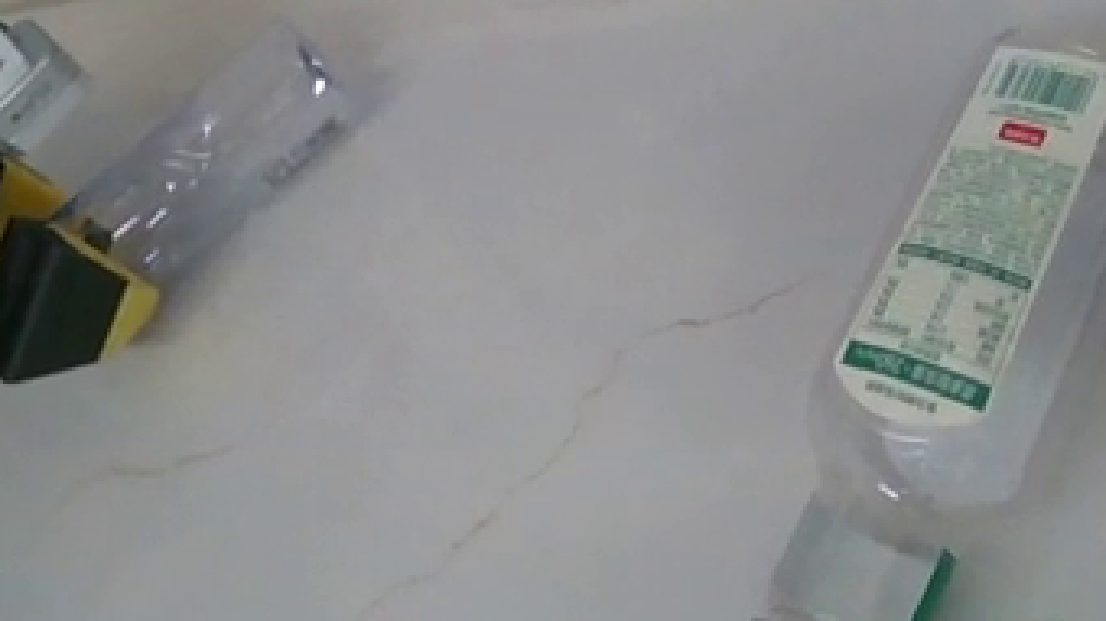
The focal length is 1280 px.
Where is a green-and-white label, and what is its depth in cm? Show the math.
Position in the image: (925, 349)
Opposite edges: (919, 202), (1045, 265)
Span in pixels = sqrt((1045 - 919)^2 + (265 - 202)^2) = 141 px
Physical span ≈ 3.8 cm
Distance = focal length * physical span / span in pixels = 1280 * 3.8 / 141 = 34.5 cm
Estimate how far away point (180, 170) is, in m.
0.544
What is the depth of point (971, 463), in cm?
32.1
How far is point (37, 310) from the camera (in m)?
0.484
